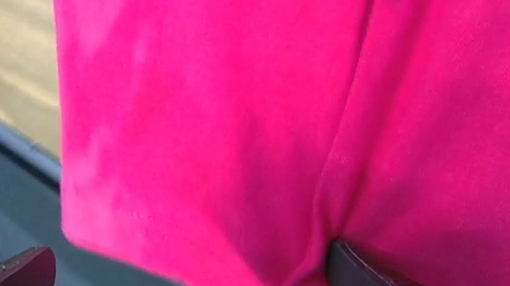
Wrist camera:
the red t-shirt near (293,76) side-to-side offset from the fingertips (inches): right: 1.1
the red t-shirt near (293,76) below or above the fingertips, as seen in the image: above
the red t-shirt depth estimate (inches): 5.0
